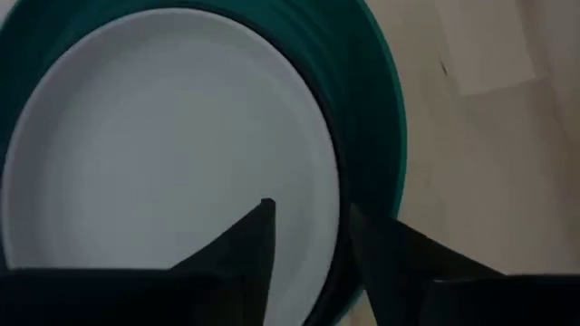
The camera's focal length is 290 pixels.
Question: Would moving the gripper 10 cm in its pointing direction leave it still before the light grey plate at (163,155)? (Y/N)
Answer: N

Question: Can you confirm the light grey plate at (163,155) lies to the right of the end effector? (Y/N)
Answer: N

